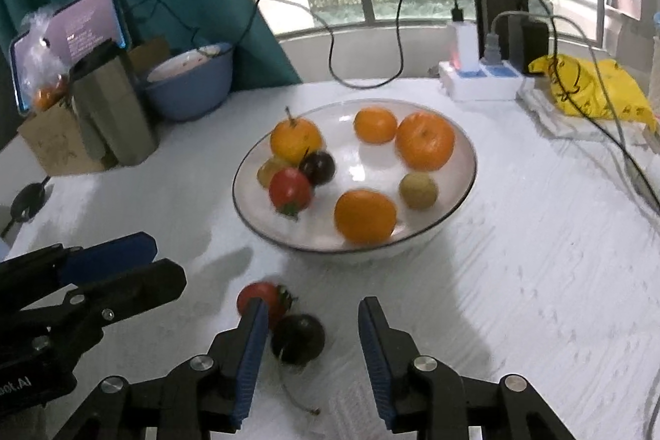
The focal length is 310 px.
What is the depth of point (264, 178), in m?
0.23
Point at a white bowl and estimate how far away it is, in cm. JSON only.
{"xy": [362, 164], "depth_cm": 24.2}
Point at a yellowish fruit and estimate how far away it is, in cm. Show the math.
Pixel: (417, 187)
Edge pixels: (418, 172), (418, 210)
Size in pixels = 210 - 172 = 38 px
Real size ≈ 2.4 cm
Distance = focal length * real size / size in pixels = 310 * 2.4 / 38 = 19.6 cm
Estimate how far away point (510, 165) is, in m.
0.21
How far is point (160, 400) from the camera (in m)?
0.07
